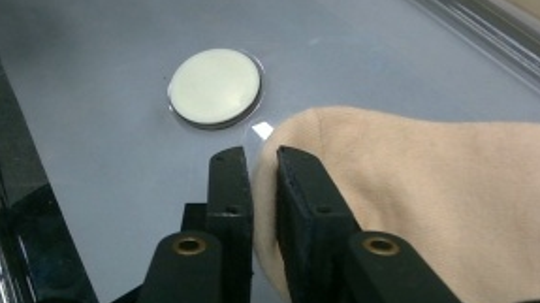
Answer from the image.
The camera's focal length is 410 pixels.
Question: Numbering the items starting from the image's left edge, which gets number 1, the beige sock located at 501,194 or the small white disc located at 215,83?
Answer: The small white disc.

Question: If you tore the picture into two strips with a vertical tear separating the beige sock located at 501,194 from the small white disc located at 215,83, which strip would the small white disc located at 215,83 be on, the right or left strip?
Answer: Left.

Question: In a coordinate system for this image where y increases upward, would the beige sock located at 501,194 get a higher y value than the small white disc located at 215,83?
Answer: No.

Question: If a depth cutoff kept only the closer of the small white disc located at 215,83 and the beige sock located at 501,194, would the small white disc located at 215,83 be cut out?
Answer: Yes.

